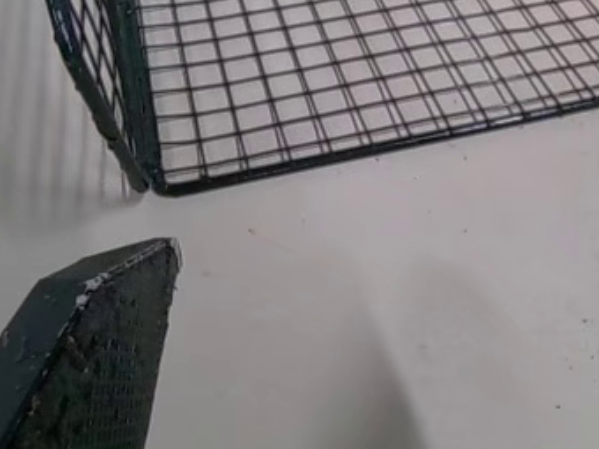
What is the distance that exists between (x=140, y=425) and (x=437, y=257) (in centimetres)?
10.6

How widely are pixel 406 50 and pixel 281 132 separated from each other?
56 millimetres

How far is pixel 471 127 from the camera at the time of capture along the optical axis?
8.13 inches

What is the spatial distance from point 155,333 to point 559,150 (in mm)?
144

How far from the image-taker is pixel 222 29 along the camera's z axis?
24.5 centimetres

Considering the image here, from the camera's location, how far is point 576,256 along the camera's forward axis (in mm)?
174

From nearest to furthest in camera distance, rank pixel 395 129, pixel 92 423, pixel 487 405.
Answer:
pixel 92 423
pixel 487 405
pixel 395 129

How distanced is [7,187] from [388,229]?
0.11 m

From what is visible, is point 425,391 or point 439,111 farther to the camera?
point 439,111

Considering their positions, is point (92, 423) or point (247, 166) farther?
point (247, 166)

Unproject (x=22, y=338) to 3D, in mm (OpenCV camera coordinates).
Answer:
(-27, 11, 71)

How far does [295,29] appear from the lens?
243mm

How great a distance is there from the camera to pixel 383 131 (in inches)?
8.20

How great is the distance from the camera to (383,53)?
23.1 cm

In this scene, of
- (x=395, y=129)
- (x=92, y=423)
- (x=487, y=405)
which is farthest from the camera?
(x=395, y=129)

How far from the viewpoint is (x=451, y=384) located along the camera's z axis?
0.15 metres

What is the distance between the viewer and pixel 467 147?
0.20 metres

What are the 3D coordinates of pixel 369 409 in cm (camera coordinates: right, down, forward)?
(1.5, 4.1, 15.3)

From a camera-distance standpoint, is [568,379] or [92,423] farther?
[568,379]

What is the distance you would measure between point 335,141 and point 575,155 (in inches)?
2.76

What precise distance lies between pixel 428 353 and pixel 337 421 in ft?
0.09

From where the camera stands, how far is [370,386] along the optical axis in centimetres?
15.6

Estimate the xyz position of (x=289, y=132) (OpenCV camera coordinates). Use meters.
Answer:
(-0.003, -0.028, 0.211)
